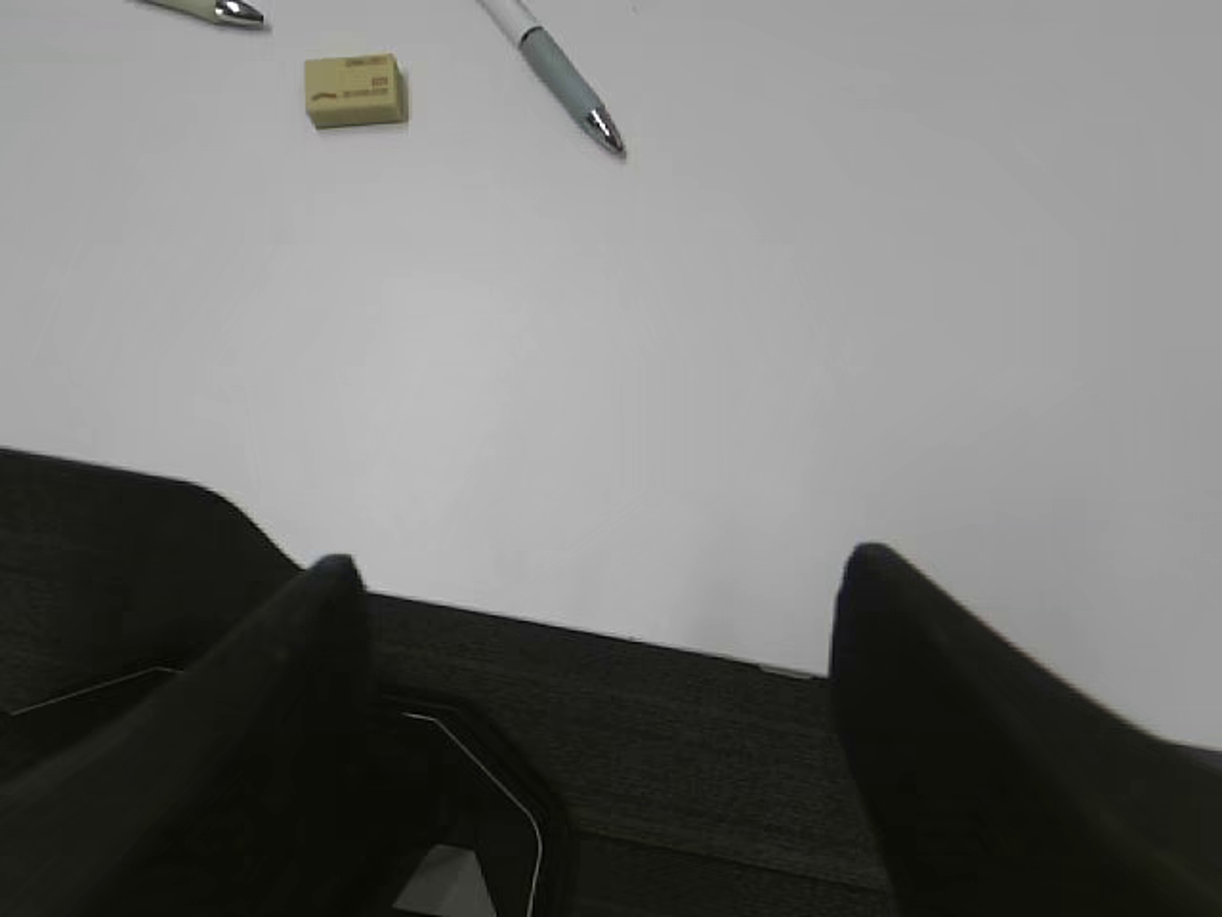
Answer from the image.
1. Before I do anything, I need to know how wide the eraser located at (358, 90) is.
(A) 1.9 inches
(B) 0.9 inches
B
